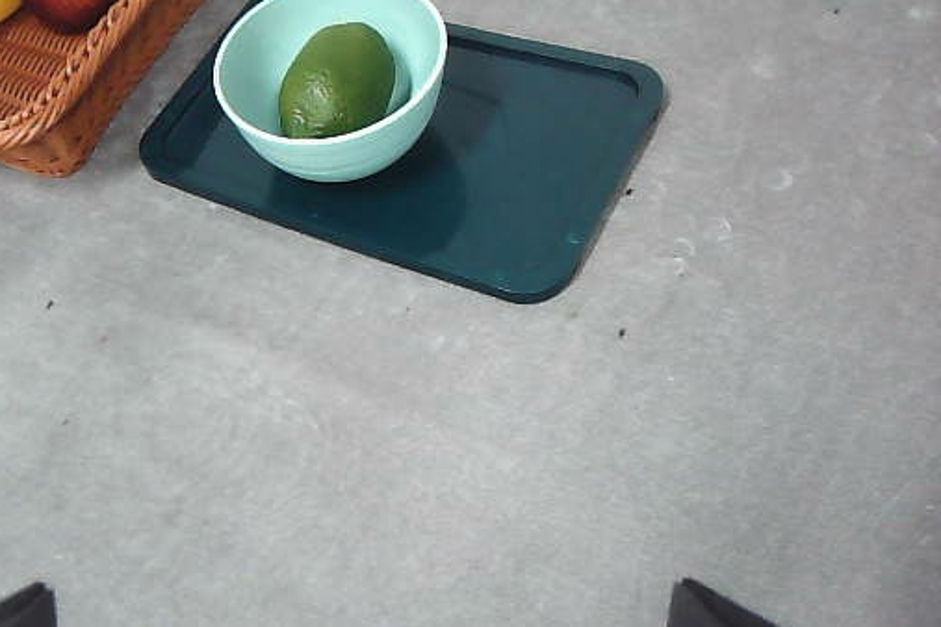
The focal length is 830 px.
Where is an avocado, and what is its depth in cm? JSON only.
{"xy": [335, 78], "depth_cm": 41.9}
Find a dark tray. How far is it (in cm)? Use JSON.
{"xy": [533, 167], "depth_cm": 44.7}
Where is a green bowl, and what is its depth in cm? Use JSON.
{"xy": [292, 140], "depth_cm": 40.3}
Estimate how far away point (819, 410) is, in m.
0.36
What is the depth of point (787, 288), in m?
0.39
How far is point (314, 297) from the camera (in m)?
0.43
